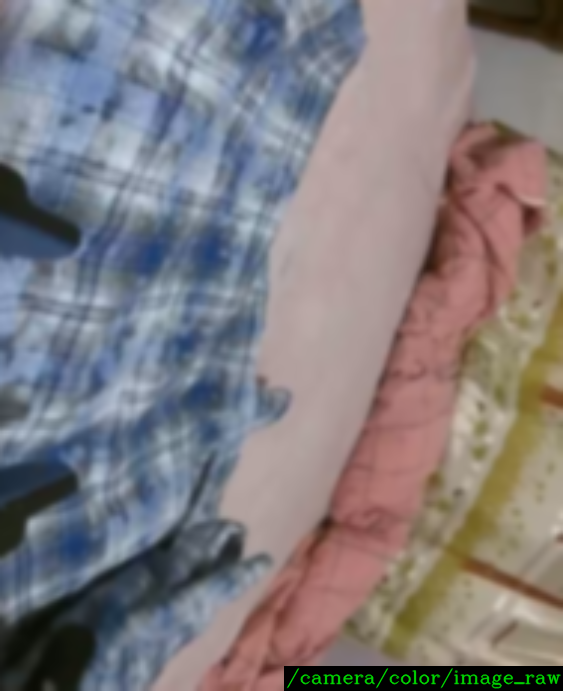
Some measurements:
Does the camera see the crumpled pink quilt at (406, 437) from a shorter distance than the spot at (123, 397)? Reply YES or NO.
NO.
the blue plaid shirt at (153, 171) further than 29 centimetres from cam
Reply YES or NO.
NO.
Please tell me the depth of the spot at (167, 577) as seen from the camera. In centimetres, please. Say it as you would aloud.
Twenty-two centimetres.
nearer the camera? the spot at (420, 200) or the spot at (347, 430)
The spot at (420, 200).
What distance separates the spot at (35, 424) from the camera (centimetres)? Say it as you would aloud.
Fourteen centimetres.
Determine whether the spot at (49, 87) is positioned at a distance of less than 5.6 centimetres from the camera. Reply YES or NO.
NO.
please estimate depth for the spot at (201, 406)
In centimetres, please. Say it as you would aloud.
Twenty-six centimetres.
